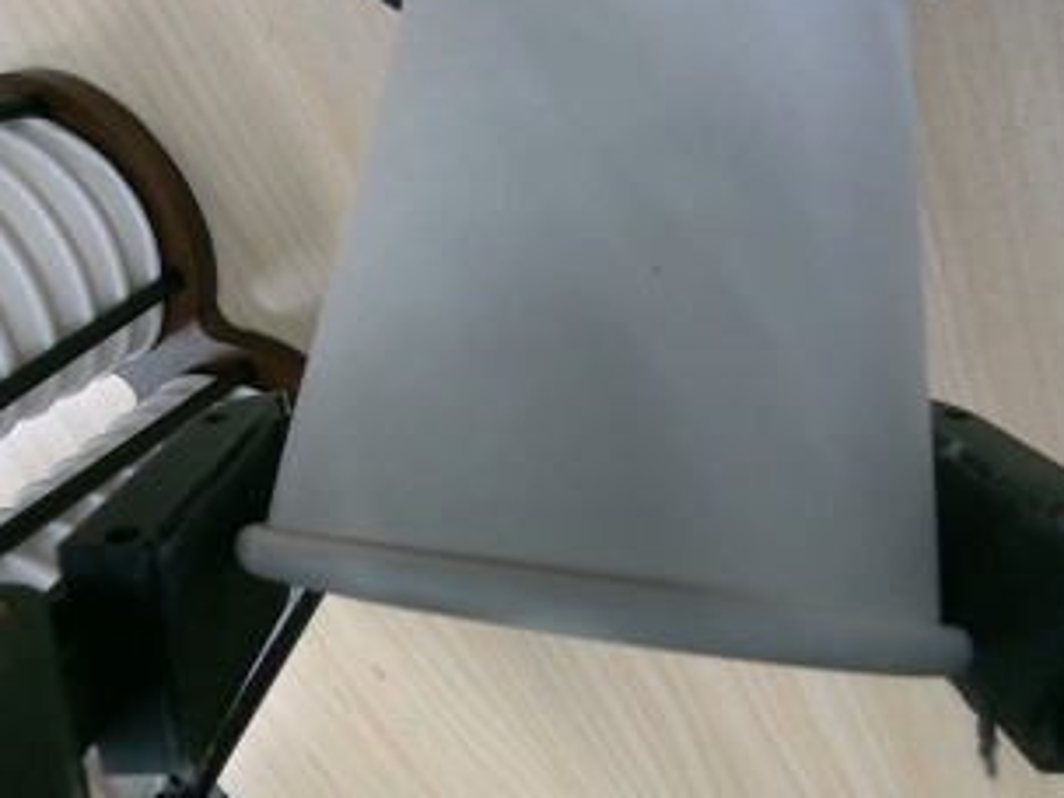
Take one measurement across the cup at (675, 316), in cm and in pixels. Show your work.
Actual size ≈ 5.6 cm
Opposite edges: (323, 316), (922, 316)
Size in pixels = 922 - 323 = 599 px
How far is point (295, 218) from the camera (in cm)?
23.1
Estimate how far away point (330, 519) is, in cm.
6.7
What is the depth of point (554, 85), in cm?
7.0
